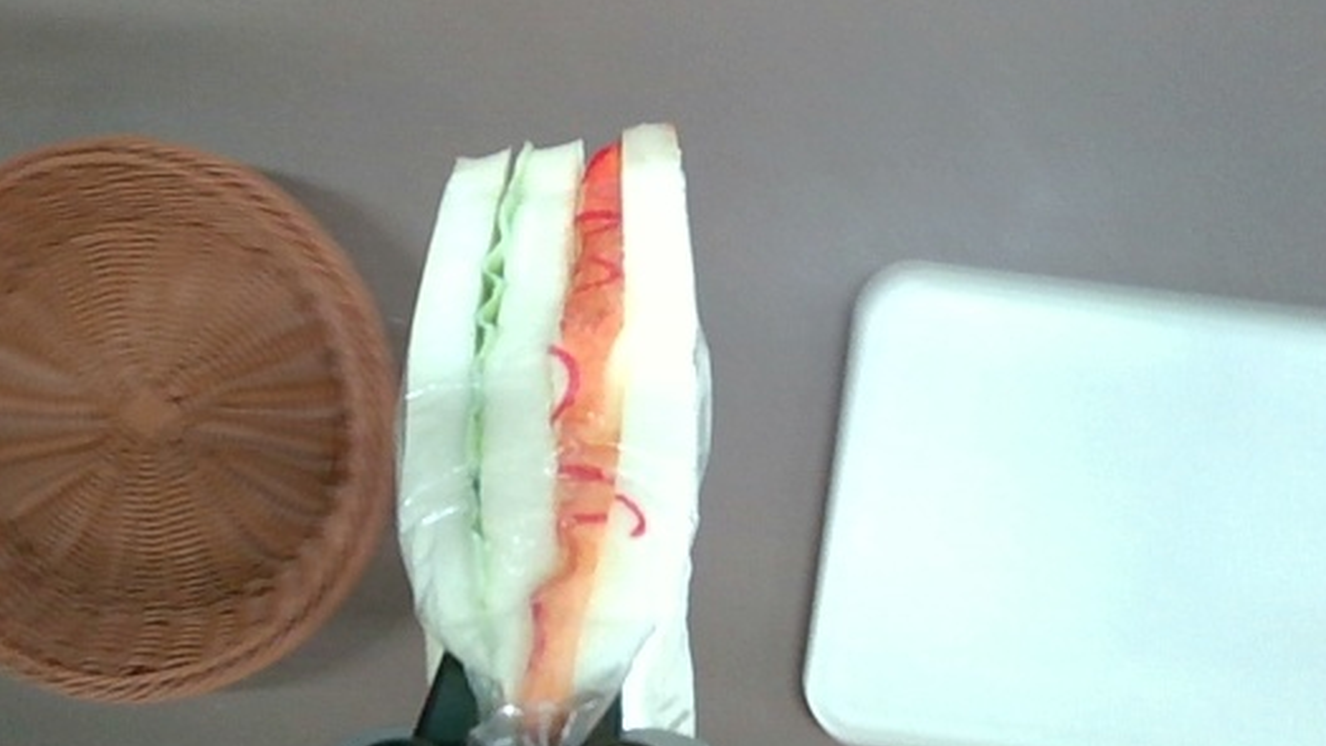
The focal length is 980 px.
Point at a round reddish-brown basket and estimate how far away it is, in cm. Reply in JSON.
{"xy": [125, 385], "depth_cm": 54.4}
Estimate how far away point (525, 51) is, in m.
0.537
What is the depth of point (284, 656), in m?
0.554
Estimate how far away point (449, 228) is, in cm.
16.7
